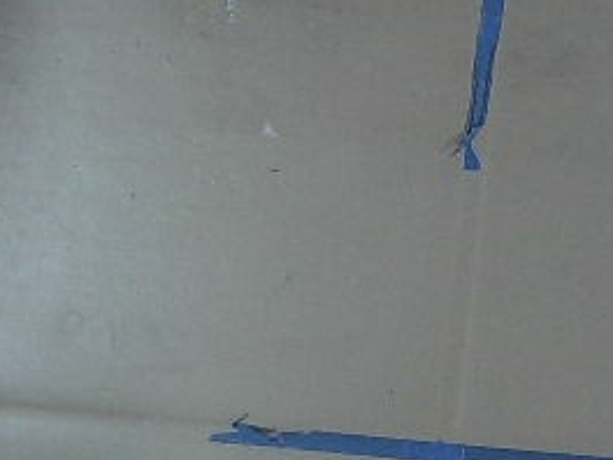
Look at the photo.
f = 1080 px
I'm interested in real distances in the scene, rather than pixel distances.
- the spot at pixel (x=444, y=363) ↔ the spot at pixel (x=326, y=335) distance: 58 millimeters.
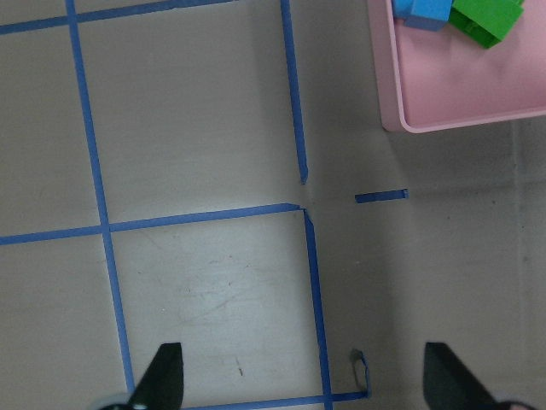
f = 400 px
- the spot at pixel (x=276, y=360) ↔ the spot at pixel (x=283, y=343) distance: 23 millimeters.
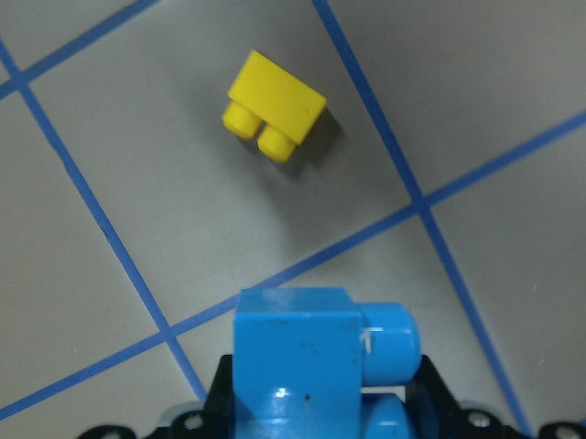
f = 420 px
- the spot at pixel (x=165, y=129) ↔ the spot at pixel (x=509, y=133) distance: 273 millimeters.
